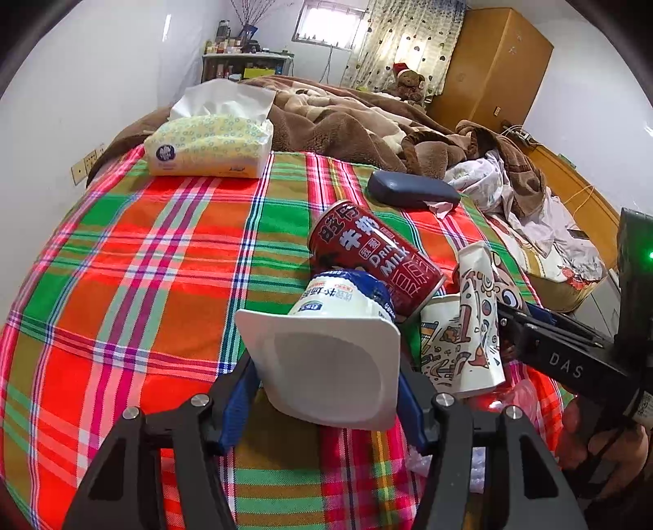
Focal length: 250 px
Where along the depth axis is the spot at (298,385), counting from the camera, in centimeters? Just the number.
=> 9.5
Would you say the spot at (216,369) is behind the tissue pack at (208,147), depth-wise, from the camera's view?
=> Nope
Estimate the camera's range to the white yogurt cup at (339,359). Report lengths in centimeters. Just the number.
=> 8.5
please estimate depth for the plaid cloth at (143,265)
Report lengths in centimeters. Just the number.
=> 14.6
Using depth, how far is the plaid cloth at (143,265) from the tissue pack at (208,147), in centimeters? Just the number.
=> 13.9
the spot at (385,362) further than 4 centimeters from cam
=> Yep
